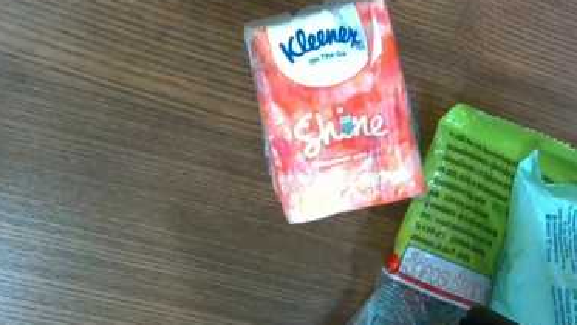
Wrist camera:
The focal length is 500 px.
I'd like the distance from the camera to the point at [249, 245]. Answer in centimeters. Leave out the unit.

22.3

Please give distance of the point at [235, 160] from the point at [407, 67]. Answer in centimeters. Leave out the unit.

8.1

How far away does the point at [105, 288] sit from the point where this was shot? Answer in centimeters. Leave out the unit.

21.6

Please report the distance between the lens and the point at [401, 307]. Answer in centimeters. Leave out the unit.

22.2

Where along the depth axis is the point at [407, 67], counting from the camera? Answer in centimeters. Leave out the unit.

21.7

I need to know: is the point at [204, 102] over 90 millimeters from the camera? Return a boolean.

True

